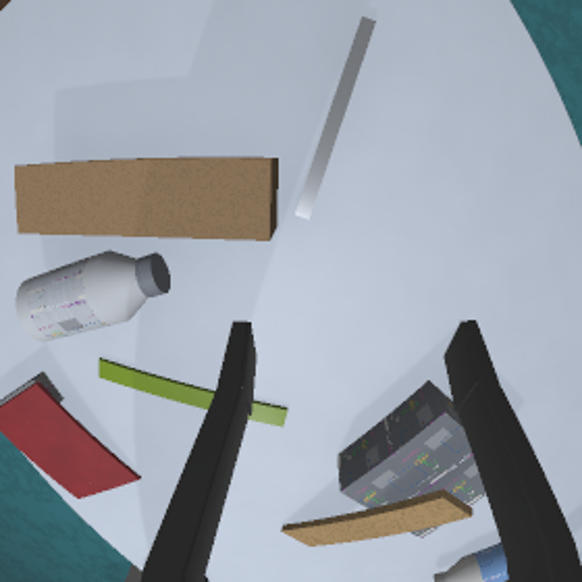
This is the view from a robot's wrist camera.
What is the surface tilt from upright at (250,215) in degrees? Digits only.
90

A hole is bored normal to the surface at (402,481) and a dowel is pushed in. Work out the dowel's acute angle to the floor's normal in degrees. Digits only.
0

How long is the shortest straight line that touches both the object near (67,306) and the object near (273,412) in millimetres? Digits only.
39

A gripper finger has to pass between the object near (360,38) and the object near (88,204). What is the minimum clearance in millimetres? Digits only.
13

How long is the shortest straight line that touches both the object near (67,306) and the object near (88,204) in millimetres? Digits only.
16

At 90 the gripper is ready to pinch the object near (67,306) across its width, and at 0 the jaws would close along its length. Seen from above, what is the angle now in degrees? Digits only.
17

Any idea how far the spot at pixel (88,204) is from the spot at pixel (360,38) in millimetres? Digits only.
216

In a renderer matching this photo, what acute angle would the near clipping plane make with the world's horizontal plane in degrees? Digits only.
18

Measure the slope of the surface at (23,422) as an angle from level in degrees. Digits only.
10

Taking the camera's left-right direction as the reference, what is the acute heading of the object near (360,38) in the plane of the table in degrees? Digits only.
72

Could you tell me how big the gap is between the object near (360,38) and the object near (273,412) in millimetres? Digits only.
161

